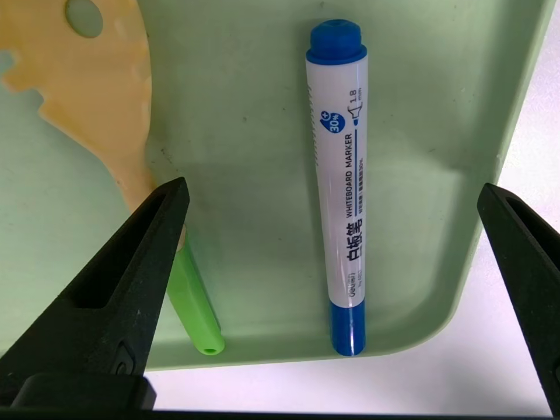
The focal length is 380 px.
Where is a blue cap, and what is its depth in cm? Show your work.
Location: (336, 48)
Opposite edges: (310, 42), (361, 42)
Span in the image = 361 - 310 = 51 px
Real span ~ 1.3 cm
Depth = focal length * real span / span in the image = 380 * 1.3 / 51 = 9.7 cm
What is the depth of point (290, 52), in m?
0.108
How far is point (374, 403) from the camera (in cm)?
25.0
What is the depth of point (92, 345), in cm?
6.4
